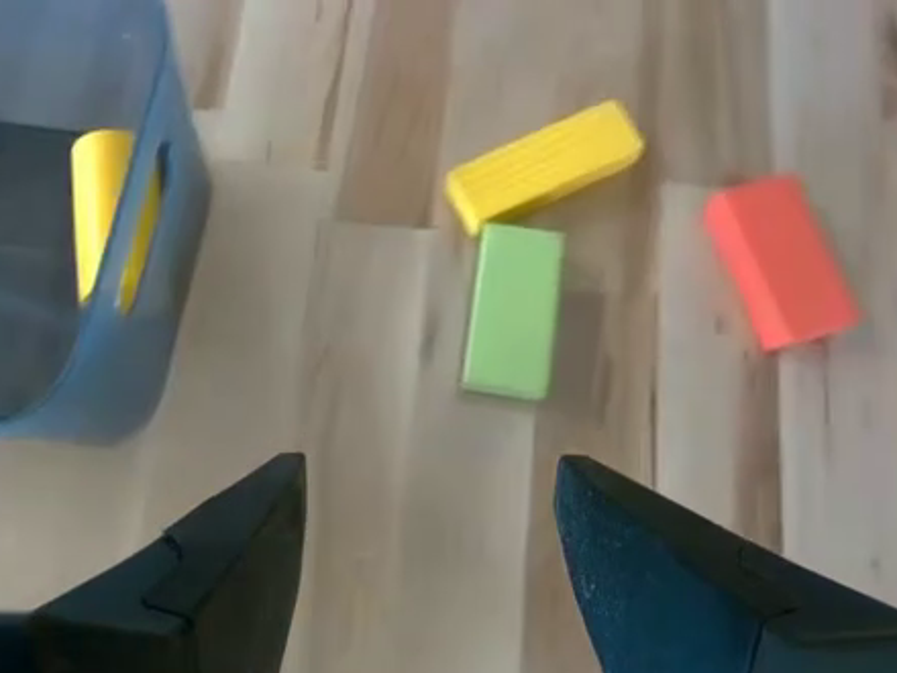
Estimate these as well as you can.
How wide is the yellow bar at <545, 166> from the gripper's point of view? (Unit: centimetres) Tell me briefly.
2.7 centimetres, roughly.

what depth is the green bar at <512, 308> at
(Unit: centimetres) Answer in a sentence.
The green bar at <512, 308> sits about 23.3 centimetres away.

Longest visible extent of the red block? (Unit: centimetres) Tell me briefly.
6.2 centimetres end to end.

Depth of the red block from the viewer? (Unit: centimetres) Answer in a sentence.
I'd estimate 23.4 centimetres.

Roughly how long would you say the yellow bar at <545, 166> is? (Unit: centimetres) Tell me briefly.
7.5 centimetres, roughly.

